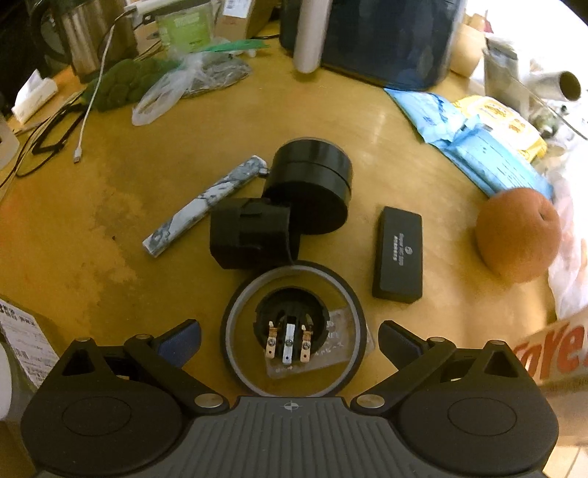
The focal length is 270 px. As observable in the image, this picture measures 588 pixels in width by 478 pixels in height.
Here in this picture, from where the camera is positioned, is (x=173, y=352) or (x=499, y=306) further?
(x=499, y=306)

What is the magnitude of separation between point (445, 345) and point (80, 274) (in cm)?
25.2

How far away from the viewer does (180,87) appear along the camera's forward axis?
27.7cm

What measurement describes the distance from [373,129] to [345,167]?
13.4 centimetres

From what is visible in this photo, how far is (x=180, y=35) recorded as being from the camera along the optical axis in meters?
0.301

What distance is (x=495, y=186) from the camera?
204 millimetres

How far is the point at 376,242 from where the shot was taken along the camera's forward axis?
193 millimetres

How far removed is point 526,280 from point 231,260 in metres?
0.220

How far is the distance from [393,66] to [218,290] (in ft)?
1.075

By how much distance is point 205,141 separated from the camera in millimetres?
249

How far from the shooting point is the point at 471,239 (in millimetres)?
201

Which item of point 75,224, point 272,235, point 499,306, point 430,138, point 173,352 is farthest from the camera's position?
point 430,138

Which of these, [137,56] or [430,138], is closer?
[430,138]

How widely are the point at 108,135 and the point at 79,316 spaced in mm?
228

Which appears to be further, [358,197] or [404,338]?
[358,197]

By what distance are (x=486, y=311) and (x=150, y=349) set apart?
219mm

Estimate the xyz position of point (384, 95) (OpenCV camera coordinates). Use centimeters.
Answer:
(12.1, -20.7, 29.9)

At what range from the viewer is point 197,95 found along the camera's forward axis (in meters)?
0.294

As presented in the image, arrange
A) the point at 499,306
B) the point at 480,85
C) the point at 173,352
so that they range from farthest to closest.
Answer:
1. the point at 480,85
2. the point at 499,306
3. the point at 173,352

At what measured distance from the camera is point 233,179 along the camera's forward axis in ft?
0.690

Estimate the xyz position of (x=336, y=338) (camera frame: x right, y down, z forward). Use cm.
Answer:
(2.7, 4.8, 15.4)

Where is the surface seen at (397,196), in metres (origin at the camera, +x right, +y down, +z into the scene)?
(0.090, -0.050, 0.218)

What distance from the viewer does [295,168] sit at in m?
0.154
